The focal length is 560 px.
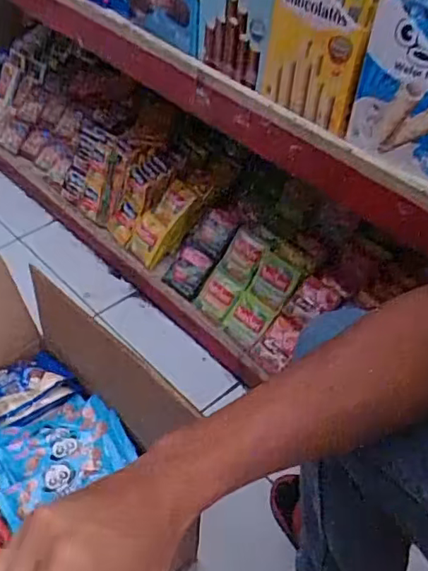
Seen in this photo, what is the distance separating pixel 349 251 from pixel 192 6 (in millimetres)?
433

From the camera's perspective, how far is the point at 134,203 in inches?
43.27

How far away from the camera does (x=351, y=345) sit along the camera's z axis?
37.7cm

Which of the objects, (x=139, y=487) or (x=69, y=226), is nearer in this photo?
(x=139, y=487)

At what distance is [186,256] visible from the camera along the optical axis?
1.04 metres

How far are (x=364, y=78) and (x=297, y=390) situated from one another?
1.085ft

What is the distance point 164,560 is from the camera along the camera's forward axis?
0.975 ft

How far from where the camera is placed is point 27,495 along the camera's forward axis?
64.2cm

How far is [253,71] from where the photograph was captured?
660mm

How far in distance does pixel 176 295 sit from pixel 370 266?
1.111 feet

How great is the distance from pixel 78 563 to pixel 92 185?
952mm

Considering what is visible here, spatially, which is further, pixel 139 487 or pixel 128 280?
pixel 128 280

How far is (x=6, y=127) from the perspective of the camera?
4.357 feet

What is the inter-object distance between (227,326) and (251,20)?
481mm

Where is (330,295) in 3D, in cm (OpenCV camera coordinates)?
(18.6, 1.9, 90.7)

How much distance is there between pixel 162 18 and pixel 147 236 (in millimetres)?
417

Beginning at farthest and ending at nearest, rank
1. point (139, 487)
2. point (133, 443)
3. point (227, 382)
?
point (227, 382), point (133, 443), point (139, 487)

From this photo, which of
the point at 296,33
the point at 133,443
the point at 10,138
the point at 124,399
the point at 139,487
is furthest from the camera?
the point at 10,138

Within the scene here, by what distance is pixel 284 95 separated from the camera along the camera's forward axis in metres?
0.64

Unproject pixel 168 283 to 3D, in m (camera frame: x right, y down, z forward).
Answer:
(-0.084, 0.000, 1.033)

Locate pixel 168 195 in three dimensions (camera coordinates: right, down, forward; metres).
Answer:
(-0.086, -0.164, 1.077)

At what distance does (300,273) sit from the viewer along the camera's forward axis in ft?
3.07

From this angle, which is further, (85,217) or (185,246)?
(85,217)
